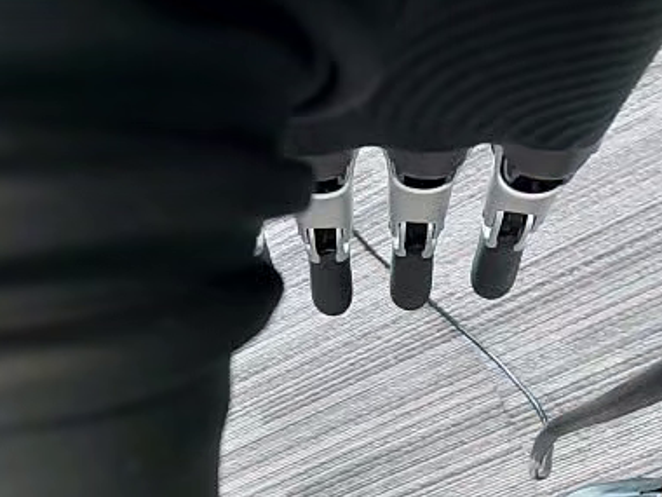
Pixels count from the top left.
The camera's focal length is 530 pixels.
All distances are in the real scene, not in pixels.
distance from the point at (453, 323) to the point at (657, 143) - 31 cm.
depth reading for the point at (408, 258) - 17 cm.
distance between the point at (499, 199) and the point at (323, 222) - 5 cm.
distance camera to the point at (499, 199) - 14 cm.
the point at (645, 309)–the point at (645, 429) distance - 13 cm.
